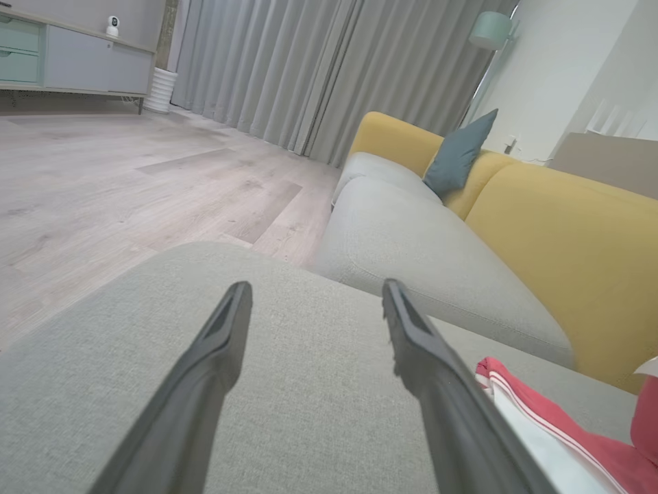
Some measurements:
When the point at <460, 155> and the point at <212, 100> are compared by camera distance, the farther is the point at <212, 100>.
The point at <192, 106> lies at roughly 371 cm from the camera.
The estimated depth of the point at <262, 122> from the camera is 370 cm.
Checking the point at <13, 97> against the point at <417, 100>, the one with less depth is the point at <13, 97>.
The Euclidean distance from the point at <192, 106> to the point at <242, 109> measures 57 cm.
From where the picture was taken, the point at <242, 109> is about 368 cm away.
